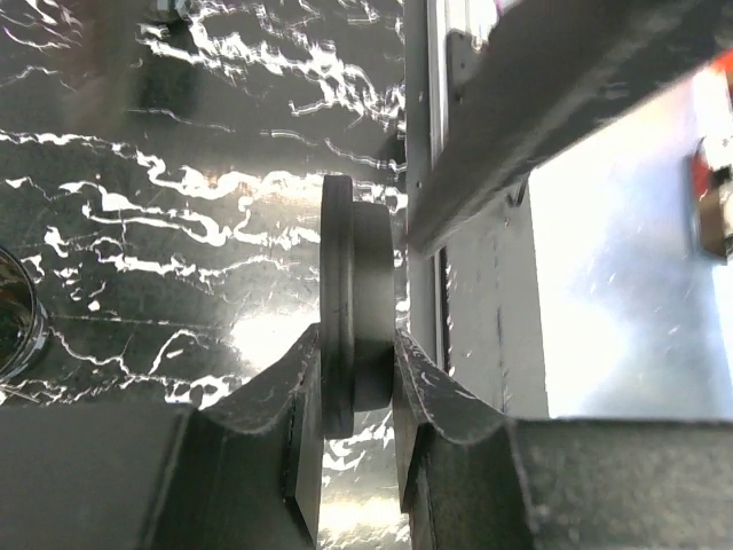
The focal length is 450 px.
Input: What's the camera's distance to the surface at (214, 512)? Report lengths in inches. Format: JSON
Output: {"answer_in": 1.8}
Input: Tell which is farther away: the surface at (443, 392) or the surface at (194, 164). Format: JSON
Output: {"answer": "surface at (194, 164)"}
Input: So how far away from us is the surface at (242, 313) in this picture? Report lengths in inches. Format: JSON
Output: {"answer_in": 14.1}
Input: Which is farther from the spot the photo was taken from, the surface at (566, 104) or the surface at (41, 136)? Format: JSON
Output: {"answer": "surface at (41, 136)"}
